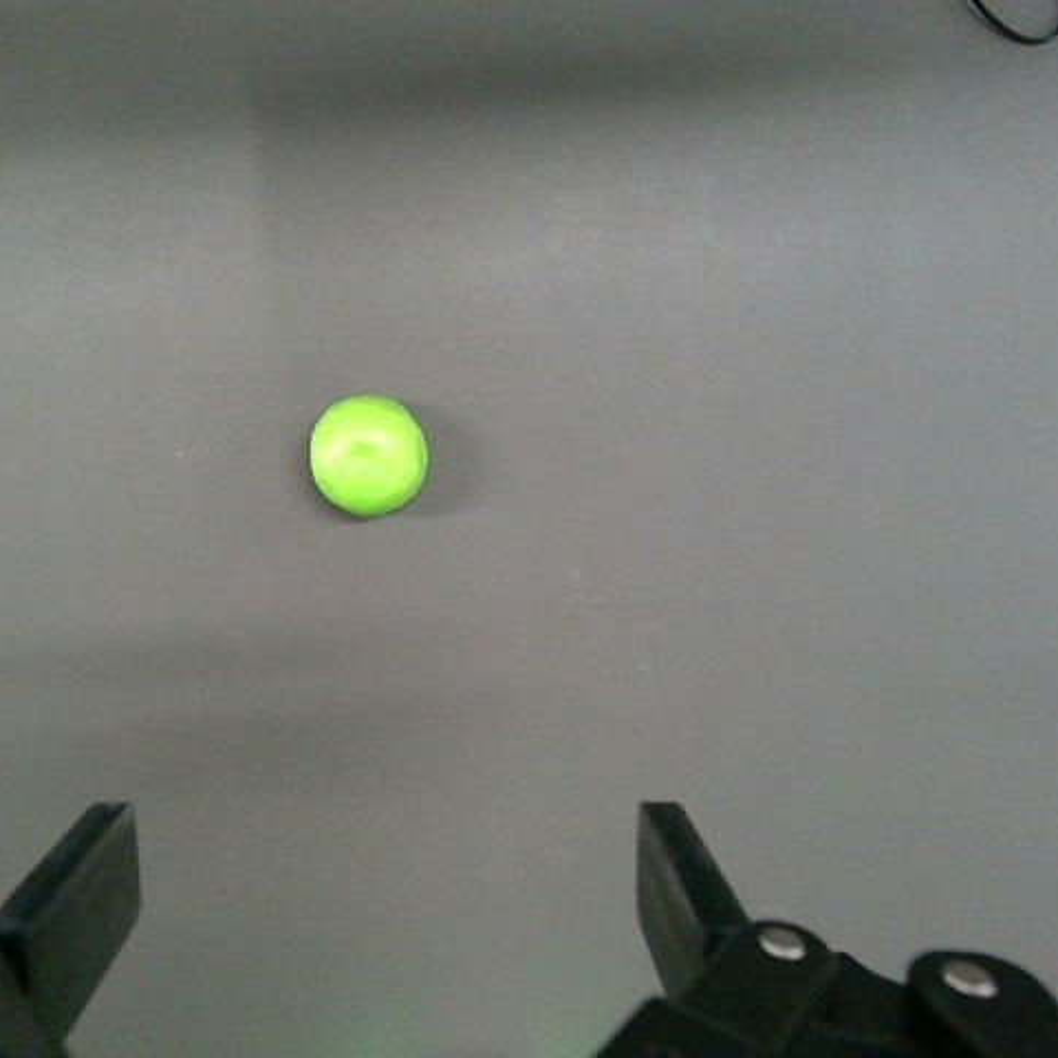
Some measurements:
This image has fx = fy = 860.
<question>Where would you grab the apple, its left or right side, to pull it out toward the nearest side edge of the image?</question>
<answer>Left</answer>
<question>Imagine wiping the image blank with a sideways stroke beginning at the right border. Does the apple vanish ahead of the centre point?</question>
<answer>No</answer>
